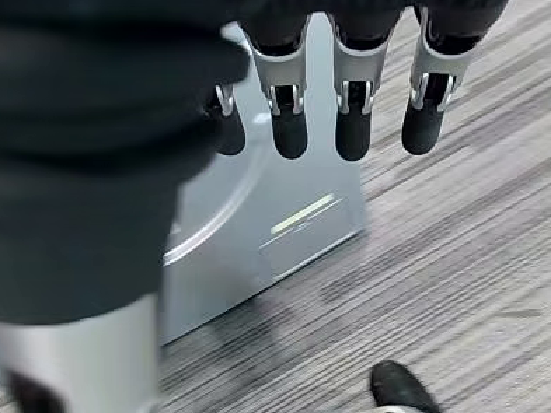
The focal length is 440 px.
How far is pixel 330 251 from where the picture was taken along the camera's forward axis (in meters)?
0.64

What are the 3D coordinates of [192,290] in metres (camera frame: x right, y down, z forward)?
(-0.099, 0.101, 0.529)

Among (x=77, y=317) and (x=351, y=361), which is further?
(x=351, y=361)

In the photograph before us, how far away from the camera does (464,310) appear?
53.6 cm

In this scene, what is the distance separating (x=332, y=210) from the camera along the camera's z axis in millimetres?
545

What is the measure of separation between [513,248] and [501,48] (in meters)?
0.42

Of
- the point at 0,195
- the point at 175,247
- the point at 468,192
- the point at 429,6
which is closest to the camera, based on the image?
the point at 0,195

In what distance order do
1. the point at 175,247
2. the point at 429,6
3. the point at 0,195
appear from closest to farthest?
the point at 0,195, the point at 429,6, the point at 175,247

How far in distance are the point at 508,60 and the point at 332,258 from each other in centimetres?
48.6

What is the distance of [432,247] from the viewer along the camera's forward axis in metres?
0.60

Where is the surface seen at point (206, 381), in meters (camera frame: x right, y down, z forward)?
(-0.092, 0.232, 0.570)

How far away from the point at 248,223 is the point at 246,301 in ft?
0.59

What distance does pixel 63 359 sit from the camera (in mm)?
67

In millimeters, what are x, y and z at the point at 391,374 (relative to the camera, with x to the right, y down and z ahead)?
(140, 202, 498)

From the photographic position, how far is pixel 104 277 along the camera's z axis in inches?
2.45

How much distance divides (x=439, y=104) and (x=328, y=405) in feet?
1.49

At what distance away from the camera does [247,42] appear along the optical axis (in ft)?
0.43

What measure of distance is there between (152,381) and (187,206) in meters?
0.36

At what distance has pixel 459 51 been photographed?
12.1 cm

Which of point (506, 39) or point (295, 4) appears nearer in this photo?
point (295, 4)

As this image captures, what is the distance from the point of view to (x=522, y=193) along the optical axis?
615 mm

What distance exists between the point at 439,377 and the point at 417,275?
142 millimetres

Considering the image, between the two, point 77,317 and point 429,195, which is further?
point 429,195
